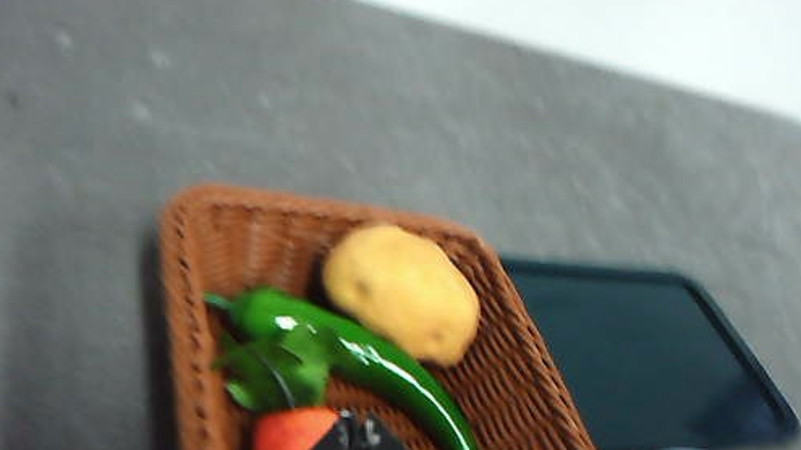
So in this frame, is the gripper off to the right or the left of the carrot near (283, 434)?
right

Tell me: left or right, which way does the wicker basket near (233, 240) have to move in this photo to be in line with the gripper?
right

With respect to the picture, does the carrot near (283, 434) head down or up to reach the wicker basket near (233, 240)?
up

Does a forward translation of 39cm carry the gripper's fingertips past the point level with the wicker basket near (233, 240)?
yes

